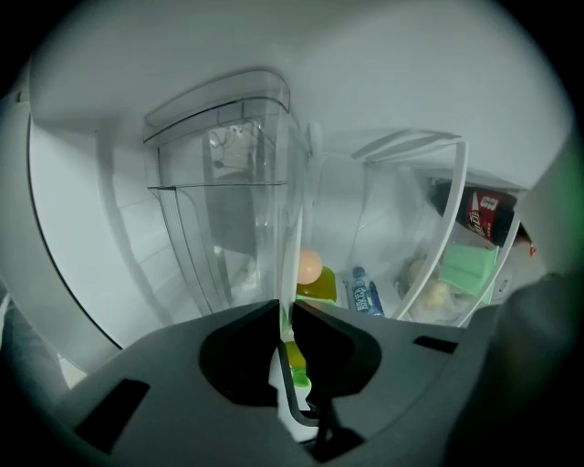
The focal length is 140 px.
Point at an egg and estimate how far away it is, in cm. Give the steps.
Position in the image: (311, 263)
Edges: (308, 283), (311, 250)
Apparent size = √((311 − 308)² + (283 − 250)²) = 33 px
True size ≈ 3.6 cm
Distance = focal length × true size / apparent size = 140 × 3.6 / 33 = 15.3 cm
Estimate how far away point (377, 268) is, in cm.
42.7
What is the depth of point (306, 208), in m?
0.387
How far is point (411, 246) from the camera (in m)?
0.371
